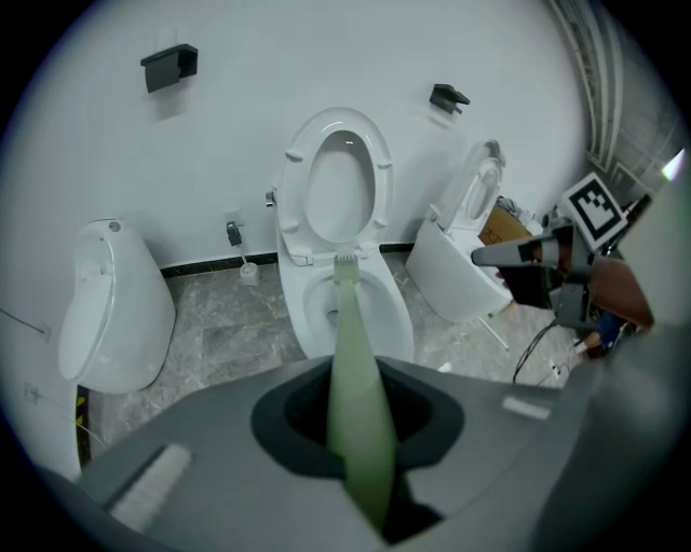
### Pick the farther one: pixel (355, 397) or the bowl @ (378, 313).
the bowl @ (378, 313)

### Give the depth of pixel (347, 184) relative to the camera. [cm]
47.6 cm

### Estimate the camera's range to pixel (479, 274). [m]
0.674 m

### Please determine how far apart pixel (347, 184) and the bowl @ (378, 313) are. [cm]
45.3 cm

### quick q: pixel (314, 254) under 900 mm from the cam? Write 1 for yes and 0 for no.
1

